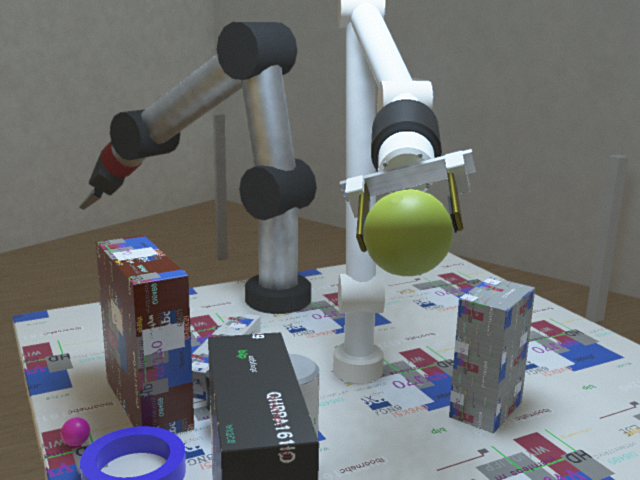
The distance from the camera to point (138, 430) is 0.782 m.
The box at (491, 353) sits 0.808 m from the camera.
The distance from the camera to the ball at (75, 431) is 0.778 m.
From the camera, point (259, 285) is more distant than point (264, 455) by 0.739 m.
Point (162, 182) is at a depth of 4.984 m.
